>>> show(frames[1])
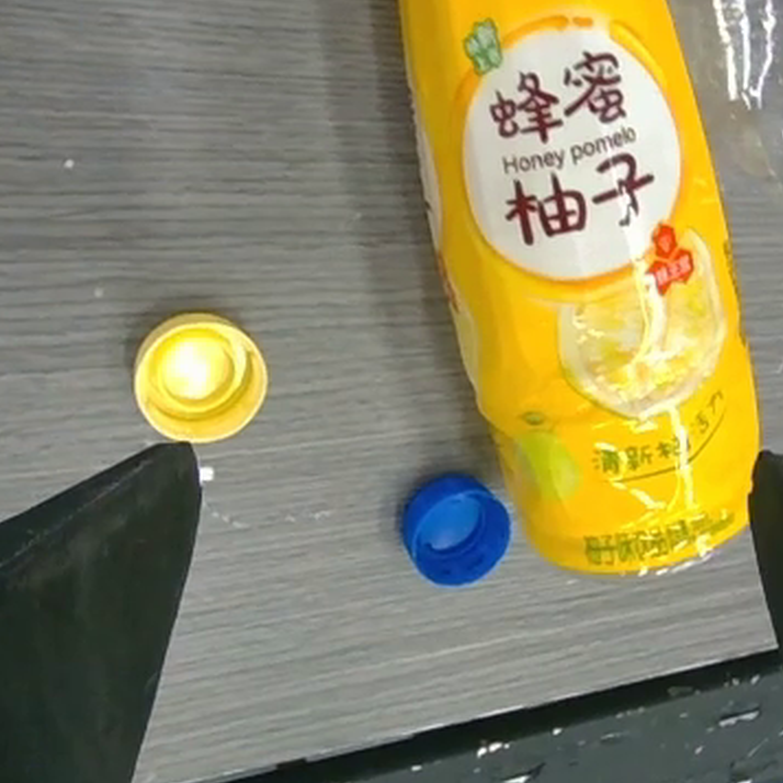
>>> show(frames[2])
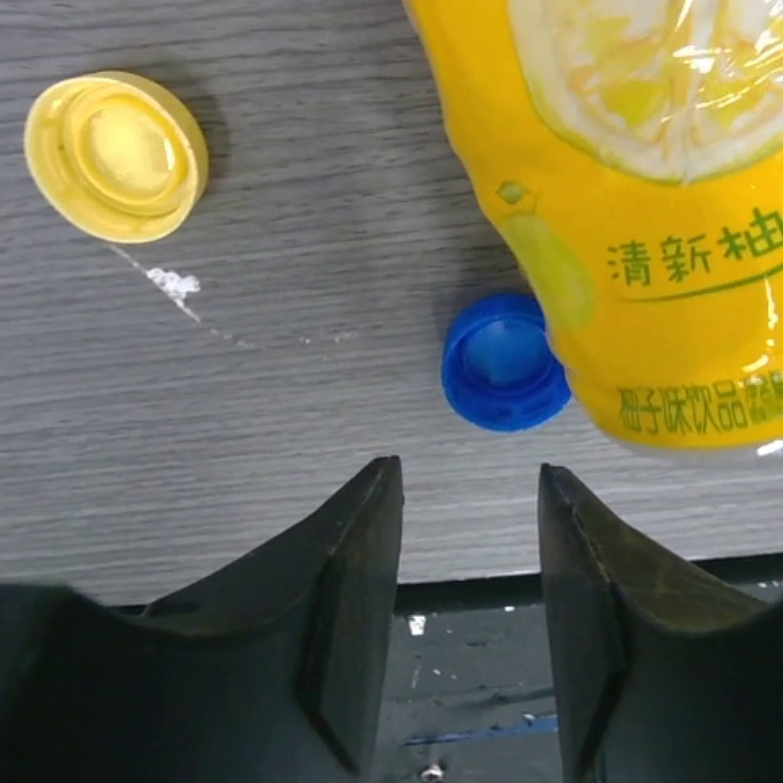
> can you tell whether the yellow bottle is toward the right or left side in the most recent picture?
Right.
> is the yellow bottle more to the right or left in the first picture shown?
Right.
